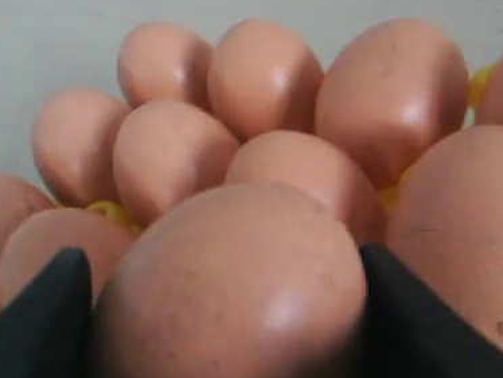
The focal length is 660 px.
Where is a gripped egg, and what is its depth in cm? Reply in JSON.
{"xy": [225, 328], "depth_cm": 8.9}
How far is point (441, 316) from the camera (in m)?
0.092
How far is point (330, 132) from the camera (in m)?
0.194
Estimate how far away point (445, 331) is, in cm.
8.8
